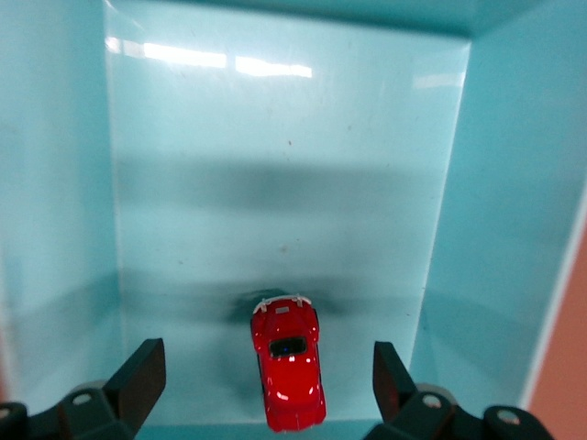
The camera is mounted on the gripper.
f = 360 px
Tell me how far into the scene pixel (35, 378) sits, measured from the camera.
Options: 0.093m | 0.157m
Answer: 0.157m
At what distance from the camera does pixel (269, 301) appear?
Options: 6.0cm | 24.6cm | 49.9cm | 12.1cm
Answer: 24.6cm
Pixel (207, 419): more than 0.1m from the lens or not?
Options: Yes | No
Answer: Yes
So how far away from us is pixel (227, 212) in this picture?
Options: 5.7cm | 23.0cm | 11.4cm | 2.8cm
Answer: 23.0cm
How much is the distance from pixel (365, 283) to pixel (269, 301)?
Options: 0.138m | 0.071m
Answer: 0.071m
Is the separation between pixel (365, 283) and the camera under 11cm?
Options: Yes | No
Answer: No
